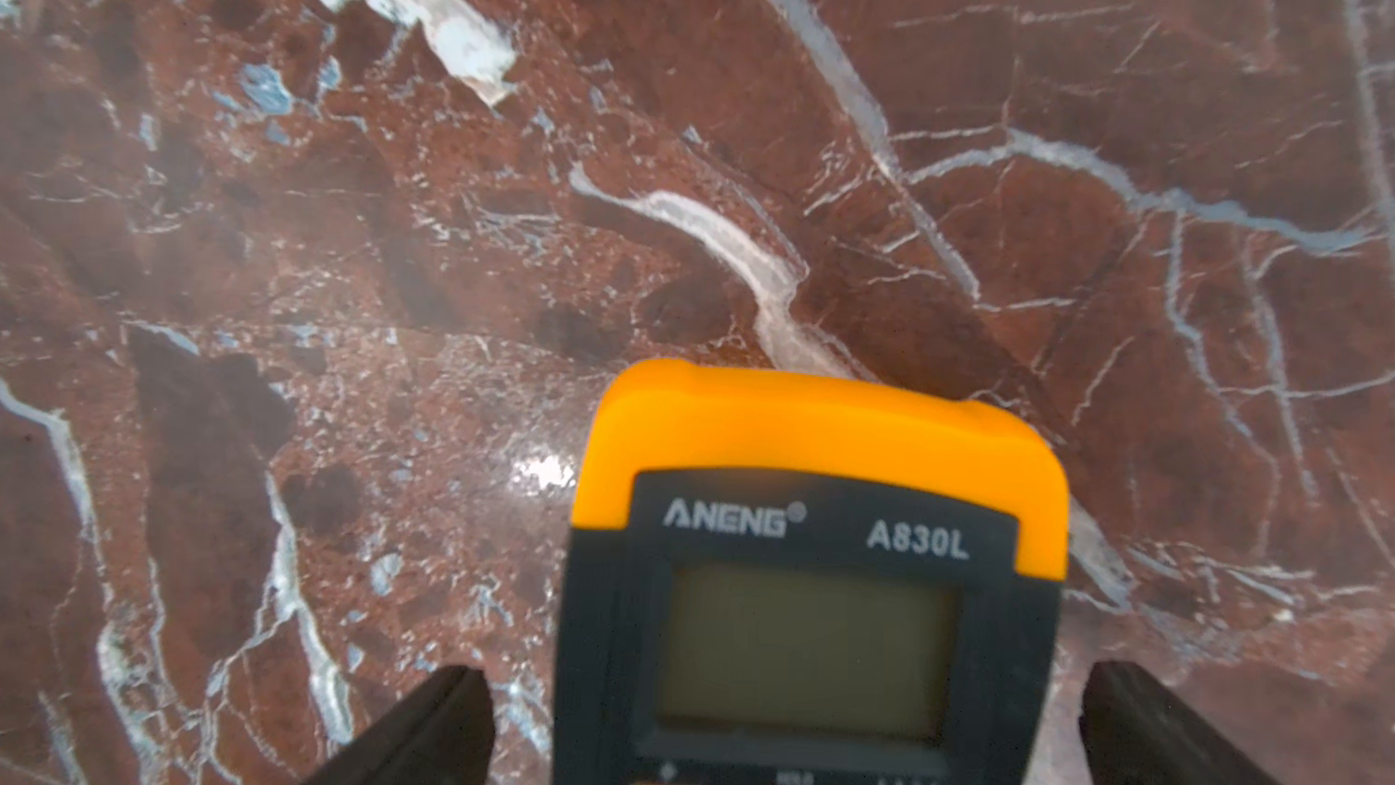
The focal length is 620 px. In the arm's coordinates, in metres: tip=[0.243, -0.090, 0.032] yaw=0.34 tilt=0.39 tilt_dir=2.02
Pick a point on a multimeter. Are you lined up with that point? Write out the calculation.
Multimeter: at (808, 609)
Where the gripper would land: (785, 695)
Offset right in the picture: about 0.004 m
Offset up in the picture: about 0.017 m
Picture right, in the arm's axes = (cos(yaw), sin(yaw)) = (cos(0.34), sin(0.34)) = (0.943, 0.333)
Picture up, in the arm's axes = (-sin(yaw), cos(yaw)) = (-0.333, 0.943)
Move = offset right * picture right + offset up * picture up = 0.004 * (0.943, 0.333) + 0.017 * (-0.333, 0.943) = (-0.002, 0.017) m
Target = tip + move = (0.243, -0.090) + (-0.002, 0.017) = (0.241, -0.073) m
Length of the move = sqrt((-0.002)^2 + 0.017^2) = 0.017 m
Lined up (within 0.02 m)? 0.017 < 0.02, so yes
